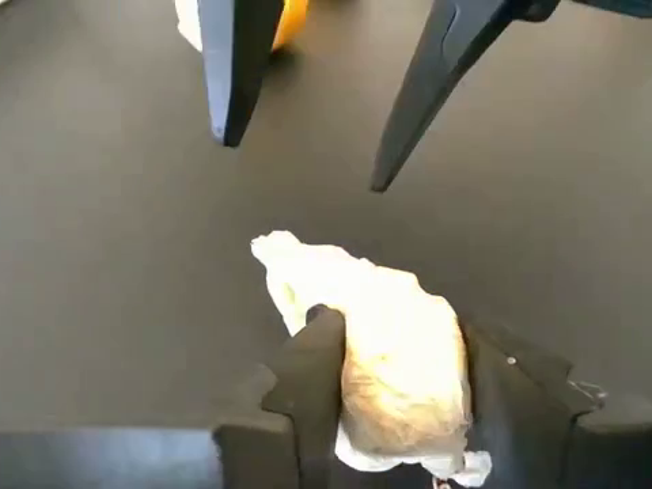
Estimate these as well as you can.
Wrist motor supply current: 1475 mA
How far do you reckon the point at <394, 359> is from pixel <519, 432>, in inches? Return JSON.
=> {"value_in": 1.1}
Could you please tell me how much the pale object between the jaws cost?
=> I'm sorry, but its price can't be told from a photo.
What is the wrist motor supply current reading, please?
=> It is 1475 mA.
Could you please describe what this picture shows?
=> A pale, crinkled, brightly lit object sits between two dark gripper jaws over a dark grey surface, with two more dark pointed fingers and a bit of something yellow-orange and white near the top.
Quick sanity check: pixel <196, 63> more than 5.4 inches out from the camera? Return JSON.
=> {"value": true}
